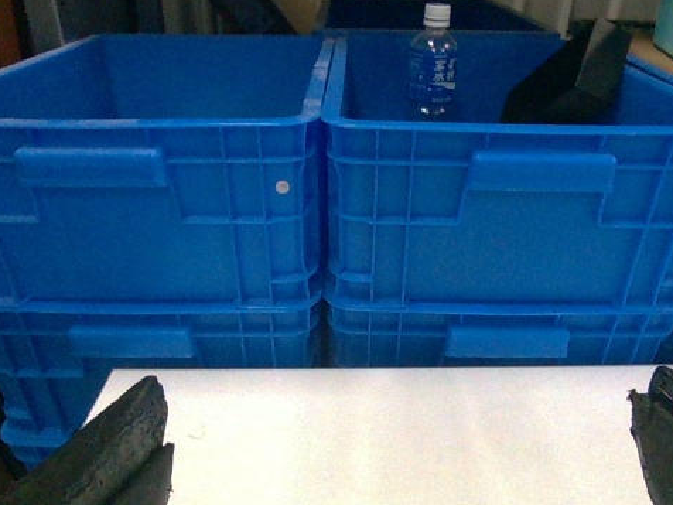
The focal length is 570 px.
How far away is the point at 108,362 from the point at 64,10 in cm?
44.6

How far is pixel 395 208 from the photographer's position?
43.3 centimetres

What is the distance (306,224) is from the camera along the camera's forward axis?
1.469 ft

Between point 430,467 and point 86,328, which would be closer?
point 430,467

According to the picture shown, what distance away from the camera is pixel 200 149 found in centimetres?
40.3

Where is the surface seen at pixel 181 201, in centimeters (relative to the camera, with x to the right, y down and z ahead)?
(-11.4, -3.7, 42.5)

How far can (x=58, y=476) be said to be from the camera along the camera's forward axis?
0.08 meters

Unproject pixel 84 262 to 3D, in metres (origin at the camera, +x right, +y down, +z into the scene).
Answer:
(-0.198, 0.008, 0.454)

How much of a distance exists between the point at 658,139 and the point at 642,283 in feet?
0.41

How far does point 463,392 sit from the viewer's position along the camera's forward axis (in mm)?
456

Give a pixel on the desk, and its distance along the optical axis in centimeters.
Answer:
(400,454), 40.4 centimeters

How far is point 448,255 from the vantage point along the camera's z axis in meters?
0.45

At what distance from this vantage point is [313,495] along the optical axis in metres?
0.38

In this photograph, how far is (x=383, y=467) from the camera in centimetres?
39.4

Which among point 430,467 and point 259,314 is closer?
point 430,467

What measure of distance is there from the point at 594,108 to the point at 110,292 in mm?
505

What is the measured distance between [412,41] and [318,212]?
1.305 feet

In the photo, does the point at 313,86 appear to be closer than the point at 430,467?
No
